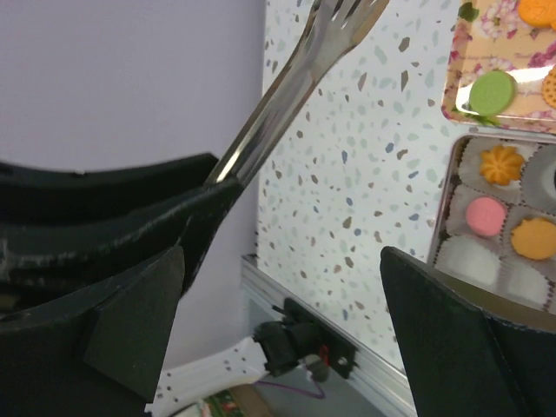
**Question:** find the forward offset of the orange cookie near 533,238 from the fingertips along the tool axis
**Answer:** 11.3cm.

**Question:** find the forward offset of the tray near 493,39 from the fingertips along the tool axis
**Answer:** 29.0cm.

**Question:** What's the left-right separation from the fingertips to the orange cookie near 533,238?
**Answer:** 24.7cm right, approximately.

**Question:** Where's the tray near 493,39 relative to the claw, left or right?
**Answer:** My answer: right.

